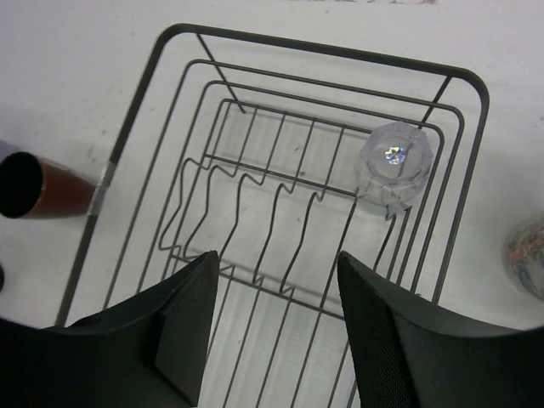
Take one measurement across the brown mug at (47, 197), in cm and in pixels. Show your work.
True size ≈ 5.9 cm
Edge pixels: (47, 161), (47, 218)
Size in the image = 218 - 161 = 57 px
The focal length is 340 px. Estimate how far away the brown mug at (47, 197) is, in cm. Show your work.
Distance from the camera = focal length · true size / size in the image = 340 · 5.9 / 57 = 35.2 cm
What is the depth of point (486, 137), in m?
0.304
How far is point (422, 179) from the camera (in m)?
0.227
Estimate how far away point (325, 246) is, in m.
0.328
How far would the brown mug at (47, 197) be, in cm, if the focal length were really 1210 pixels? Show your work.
Distance from the camera = focal length · true size / size in the image = 1210 · 5.9 / 57 = 125.2 cm
